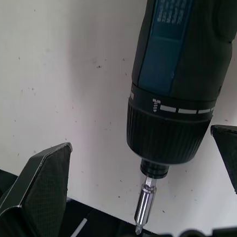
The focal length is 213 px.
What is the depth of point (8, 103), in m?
0.171
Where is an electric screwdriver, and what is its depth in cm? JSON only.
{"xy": [184, 76], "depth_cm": 8.1}
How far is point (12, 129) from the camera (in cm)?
18.2
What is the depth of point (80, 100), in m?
0.147
